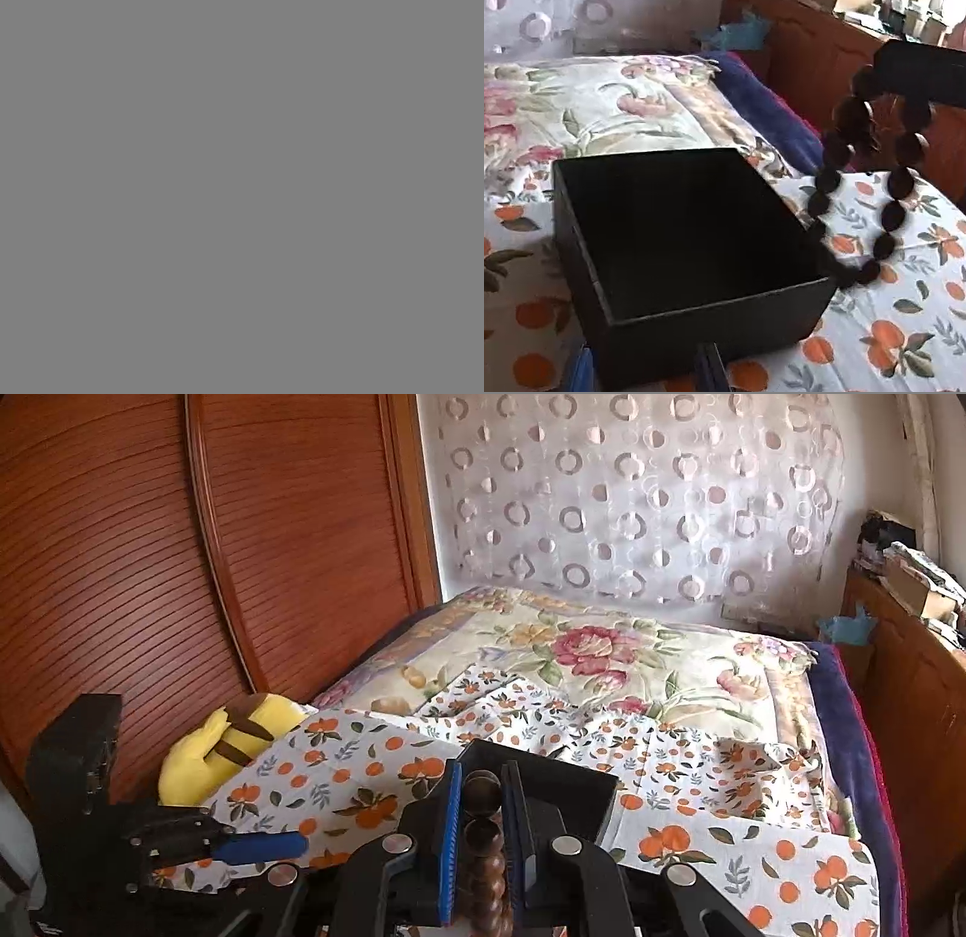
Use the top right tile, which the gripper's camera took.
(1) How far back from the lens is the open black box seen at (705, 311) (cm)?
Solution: 19.2 cm
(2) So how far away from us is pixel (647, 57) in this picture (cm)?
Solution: 138.8 cm
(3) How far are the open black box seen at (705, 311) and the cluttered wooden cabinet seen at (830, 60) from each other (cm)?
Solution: 168.4 cm
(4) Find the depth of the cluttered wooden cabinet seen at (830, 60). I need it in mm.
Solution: 1710 mm
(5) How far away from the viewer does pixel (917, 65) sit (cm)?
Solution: 13.8 cm
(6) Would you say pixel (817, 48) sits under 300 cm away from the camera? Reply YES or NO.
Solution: YES
